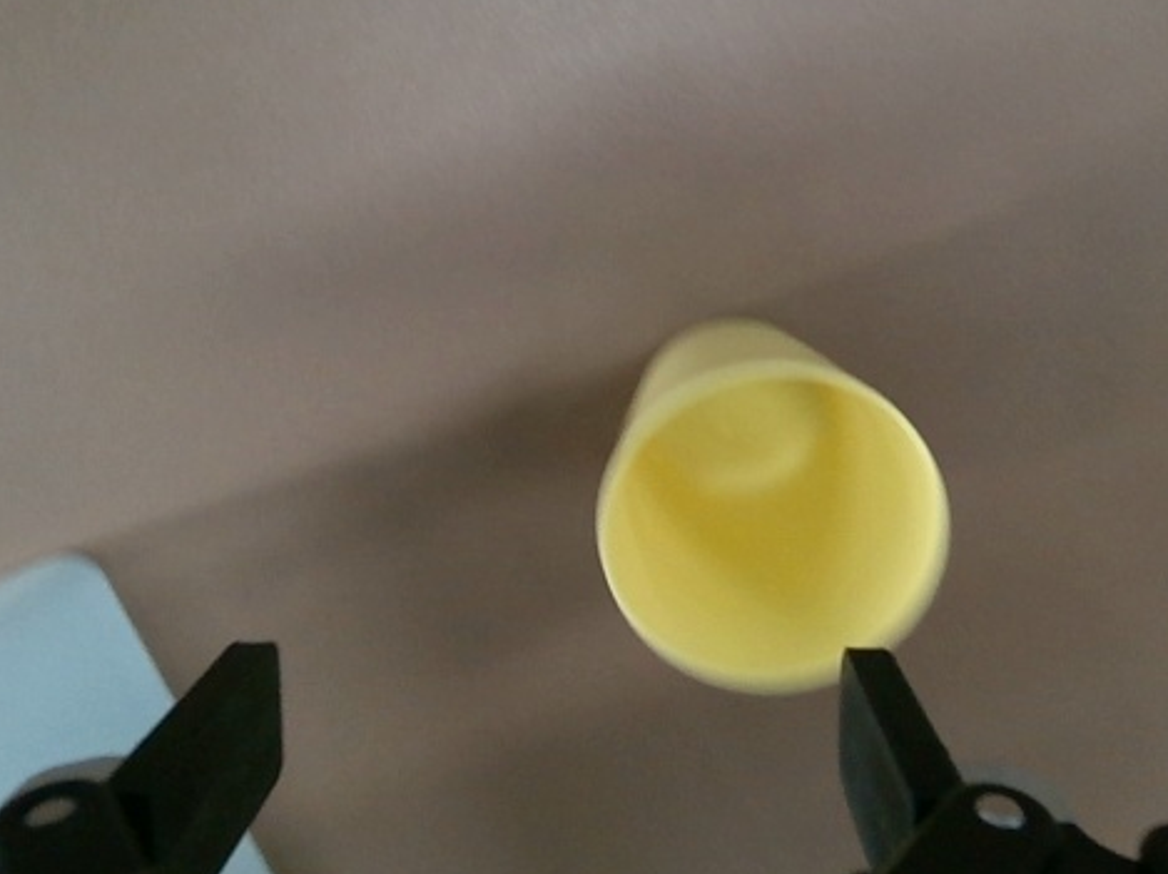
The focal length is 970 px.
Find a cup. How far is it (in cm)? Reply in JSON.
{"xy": [770, 511], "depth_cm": 28.6}
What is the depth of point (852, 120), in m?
0.274
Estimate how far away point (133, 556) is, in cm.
30.4
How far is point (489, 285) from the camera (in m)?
0.284
